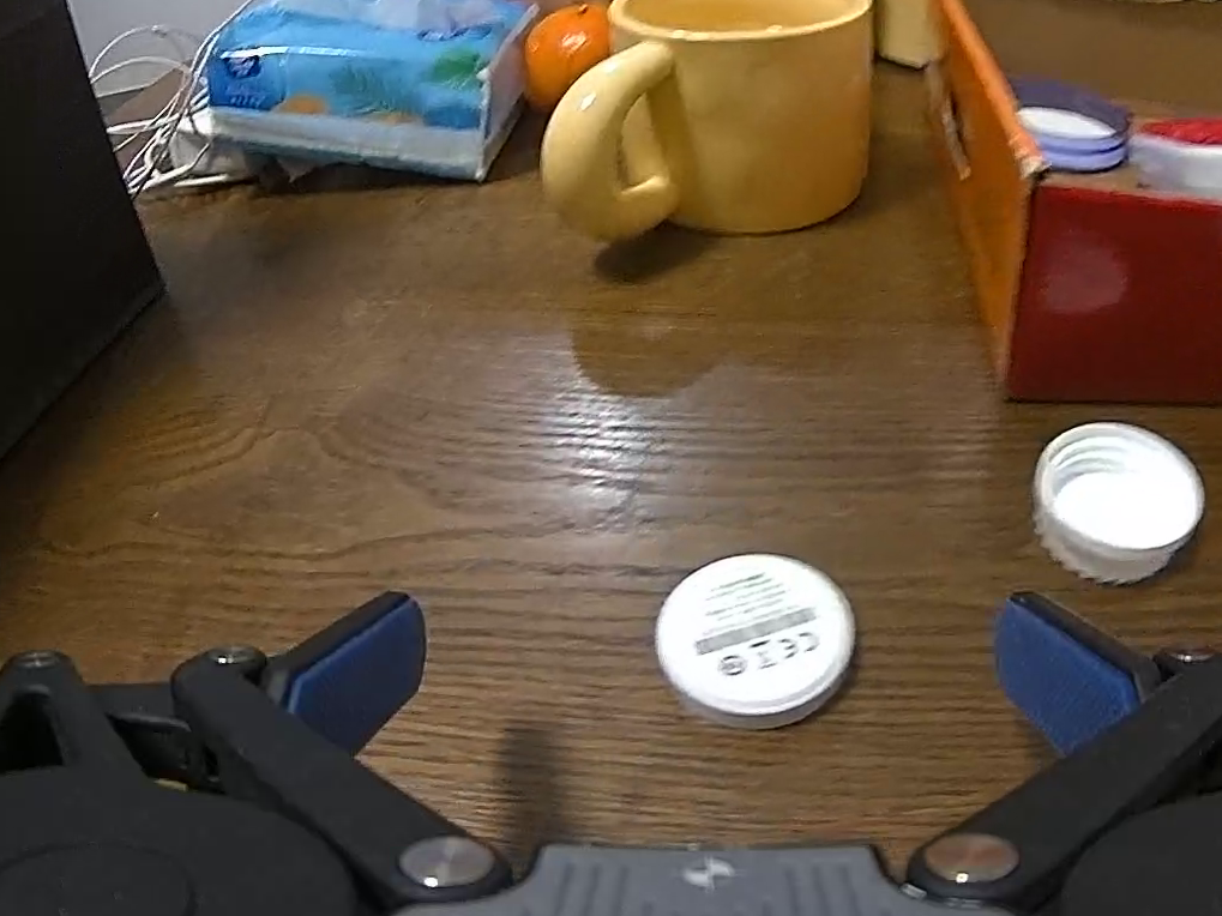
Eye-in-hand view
Discarding the one that sits lower in the picture, which of the yellow mug at pixel (746, 64) or the white disc lid at pixel (752, 632) is kept?
the yellow mug
If a torch held at the camera lights two identical objects, which ends up lit more weakly, the yellow mug at pixel (746, 64) or the white disc lid at pixel (752, 632)?
the yellow mug
After mirroring the image left-to-right, which would appear higher, the white disc lid at pixel (752, 632) or the yellow mug at pixel (746, 64)?
the yellow mug
If a portrait-mode effect kept the foreground crisp and blurred the background, which of the yellow mug at pixel (746, 64) or the white disc lid at pixel (752, 632) would end up sharper?
the white disc lid
